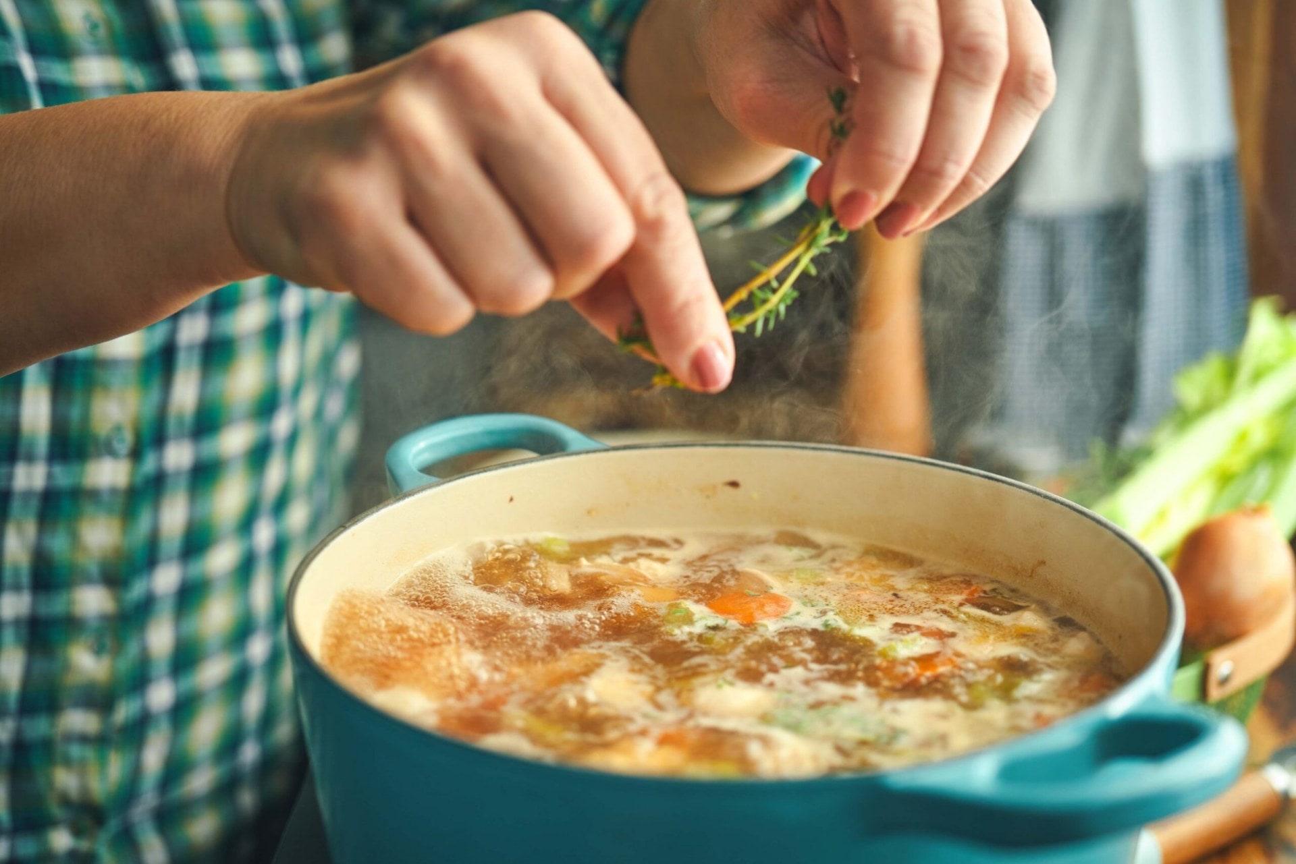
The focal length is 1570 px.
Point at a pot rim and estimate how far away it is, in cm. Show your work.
Pixel: (570, 771)
Edges: (291, 628), (1180, 628)
Apparent span = 1180 - 291 = 889 px
Physical span: about 26.0 cm
Distance = focal length * physical span / apparent span = 1570 * 26.0 / 889 = 45.9 cm
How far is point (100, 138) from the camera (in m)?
0.557
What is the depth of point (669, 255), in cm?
48.5
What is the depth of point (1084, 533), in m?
0.595
